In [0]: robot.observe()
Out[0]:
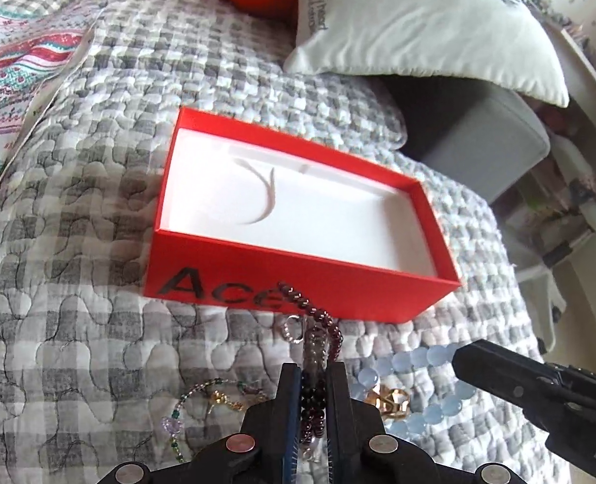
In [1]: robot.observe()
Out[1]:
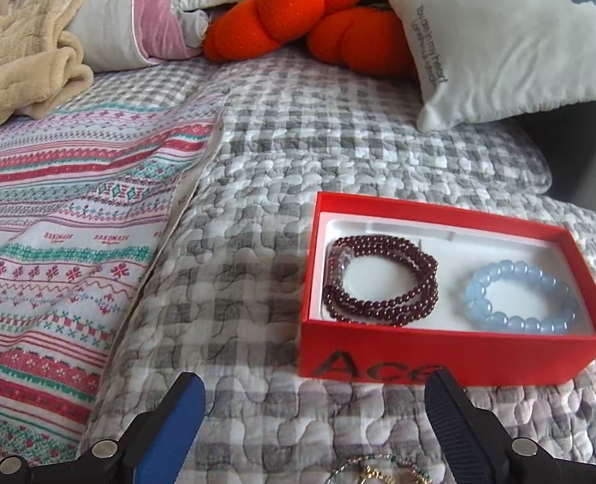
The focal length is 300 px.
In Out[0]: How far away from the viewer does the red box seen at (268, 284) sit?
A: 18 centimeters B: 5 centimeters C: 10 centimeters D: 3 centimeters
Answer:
A: 18 centimeters
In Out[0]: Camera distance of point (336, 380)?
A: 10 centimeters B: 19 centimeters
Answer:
A: 10 centimeters
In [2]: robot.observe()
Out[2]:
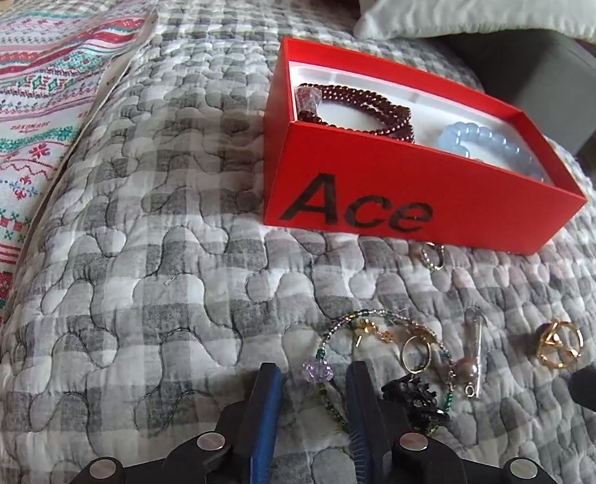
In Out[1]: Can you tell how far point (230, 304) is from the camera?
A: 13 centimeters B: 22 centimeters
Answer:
B: 22 centimeters
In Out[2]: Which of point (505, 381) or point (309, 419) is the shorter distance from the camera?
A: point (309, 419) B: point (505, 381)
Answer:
A: point (309, 419)
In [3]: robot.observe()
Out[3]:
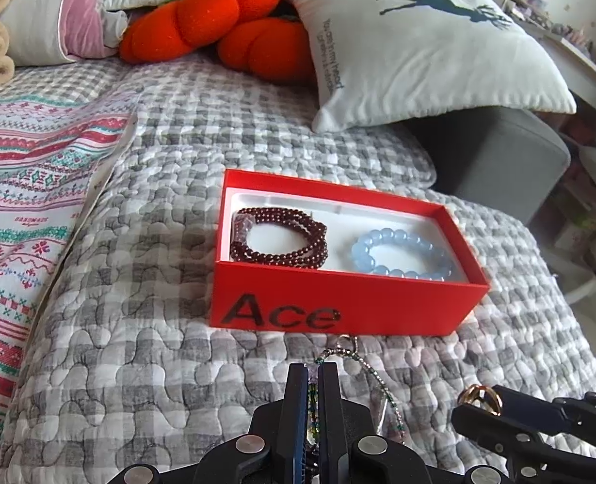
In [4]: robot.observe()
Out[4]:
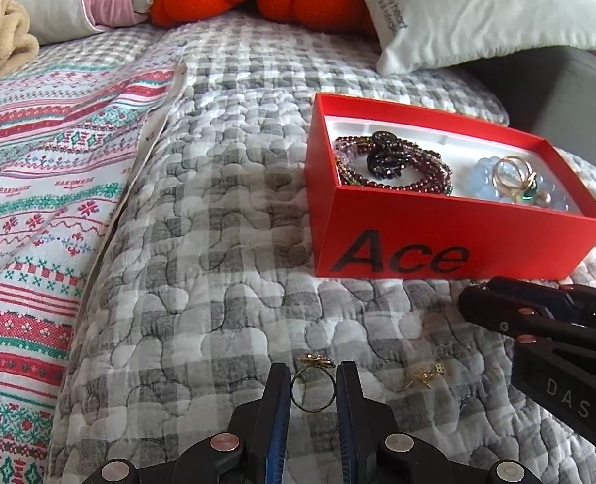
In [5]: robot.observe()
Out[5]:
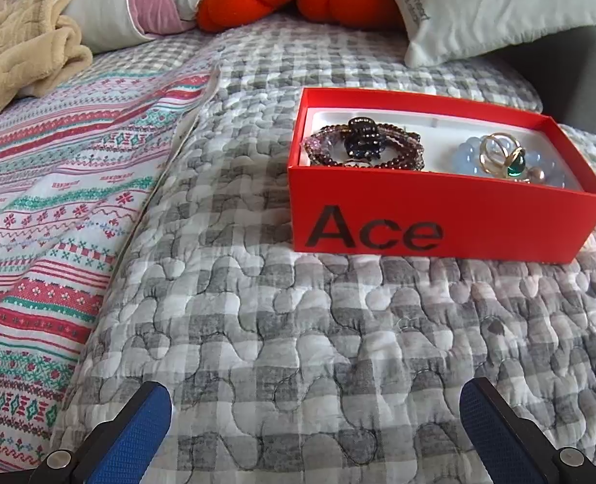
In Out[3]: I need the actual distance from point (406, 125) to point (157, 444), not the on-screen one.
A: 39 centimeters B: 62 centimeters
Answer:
B: 62 centimeters
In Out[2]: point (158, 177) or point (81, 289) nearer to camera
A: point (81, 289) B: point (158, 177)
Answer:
A: point (81, 289)
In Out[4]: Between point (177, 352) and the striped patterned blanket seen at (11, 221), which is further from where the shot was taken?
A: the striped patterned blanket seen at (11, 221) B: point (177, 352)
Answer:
A: the striped patterned blanket seen at (11, 221)
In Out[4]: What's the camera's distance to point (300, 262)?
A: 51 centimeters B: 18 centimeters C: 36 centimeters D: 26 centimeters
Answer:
B: 18 centimeters
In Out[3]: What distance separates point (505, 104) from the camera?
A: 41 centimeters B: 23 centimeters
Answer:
A: 41 centimeters
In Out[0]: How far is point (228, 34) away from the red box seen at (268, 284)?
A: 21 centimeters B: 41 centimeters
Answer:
B: 41 centimeters
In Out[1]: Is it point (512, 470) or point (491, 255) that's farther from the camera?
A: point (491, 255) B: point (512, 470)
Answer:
A: point (491, 255)
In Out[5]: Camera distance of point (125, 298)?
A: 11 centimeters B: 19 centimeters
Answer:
B: 19 centimeters
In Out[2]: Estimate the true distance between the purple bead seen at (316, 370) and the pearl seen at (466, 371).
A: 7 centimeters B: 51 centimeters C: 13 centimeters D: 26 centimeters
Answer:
A: 7 centimeters
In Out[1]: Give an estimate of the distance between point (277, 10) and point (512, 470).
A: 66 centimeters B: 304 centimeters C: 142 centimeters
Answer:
A: 66 centimeters
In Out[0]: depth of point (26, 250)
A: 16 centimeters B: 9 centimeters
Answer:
A: 16 centimeters
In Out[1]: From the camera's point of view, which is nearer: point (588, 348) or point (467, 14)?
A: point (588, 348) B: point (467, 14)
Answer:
A: point (588, 348)
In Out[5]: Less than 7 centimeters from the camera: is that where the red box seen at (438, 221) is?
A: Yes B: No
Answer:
B: No
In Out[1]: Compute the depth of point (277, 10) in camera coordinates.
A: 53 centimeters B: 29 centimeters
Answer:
A: 53 centimeters
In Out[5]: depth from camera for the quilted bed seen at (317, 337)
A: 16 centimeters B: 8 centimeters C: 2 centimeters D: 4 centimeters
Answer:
A: 16 centimeters
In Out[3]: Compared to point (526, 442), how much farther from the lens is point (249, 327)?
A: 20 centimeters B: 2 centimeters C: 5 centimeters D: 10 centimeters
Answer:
D: 10 centimeters
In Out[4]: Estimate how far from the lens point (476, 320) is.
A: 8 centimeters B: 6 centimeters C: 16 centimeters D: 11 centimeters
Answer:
C: 16 centimeters
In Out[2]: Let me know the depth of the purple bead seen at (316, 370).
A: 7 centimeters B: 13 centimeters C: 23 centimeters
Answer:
B: 13 centimeters
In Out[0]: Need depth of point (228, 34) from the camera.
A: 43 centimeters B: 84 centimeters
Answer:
A: 43 centimeters
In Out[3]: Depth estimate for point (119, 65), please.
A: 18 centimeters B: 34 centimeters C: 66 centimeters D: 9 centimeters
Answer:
C: 66 centimeters
